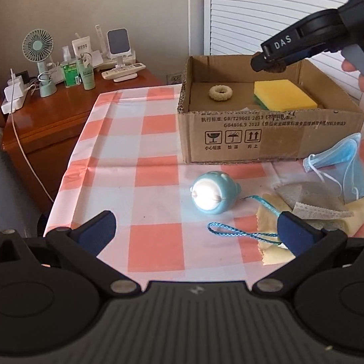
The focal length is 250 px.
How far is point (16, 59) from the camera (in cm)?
68.7
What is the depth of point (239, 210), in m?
0.27
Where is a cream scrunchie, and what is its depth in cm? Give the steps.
Location: (221, 93)
Opposite edges: (208, 93), (232, 93)
Size in pixels = 232 - 208 = 24 px
Real size ≈ 4.3 cm
Distance = focal length × real size / size in pixels = 250 × 4.3 / 24 = 44.8 cm
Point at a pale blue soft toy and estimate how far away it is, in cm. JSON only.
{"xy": [215, 192], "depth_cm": 24.0}
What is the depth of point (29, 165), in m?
0.52
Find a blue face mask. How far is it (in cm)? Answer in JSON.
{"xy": [343, 160], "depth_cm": 28.8}
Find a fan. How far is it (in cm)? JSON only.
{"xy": [38, 53], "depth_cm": 58.8}
